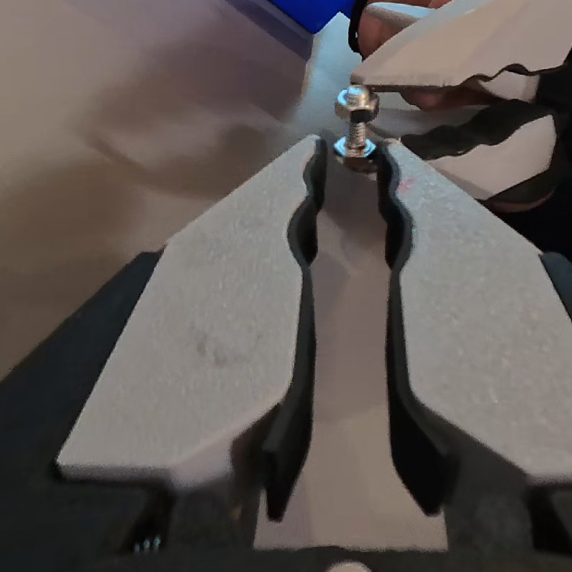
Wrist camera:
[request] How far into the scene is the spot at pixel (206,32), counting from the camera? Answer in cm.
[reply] about 28.8 cm
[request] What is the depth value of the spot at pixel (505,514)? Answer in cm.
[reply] about 6.1 cm
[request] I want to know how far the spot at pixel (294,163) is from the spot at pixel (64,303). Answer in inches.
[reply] about 3.5 in
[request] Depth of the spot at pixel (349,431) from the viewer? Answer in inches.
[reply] about 8.3 in
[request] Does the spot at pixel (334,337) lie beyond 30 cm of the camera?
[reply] no
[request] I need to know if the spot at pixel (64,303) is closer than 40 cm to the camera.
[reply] yes
